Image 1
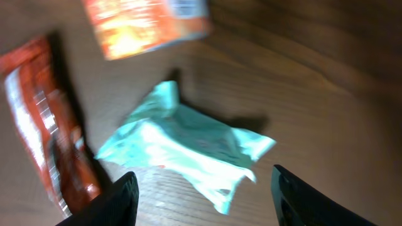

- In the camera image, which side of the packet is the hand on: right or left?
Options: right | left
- right
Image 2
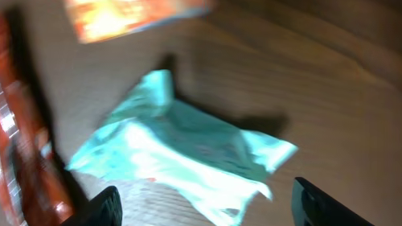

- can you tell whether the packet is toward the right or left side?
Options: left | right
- left
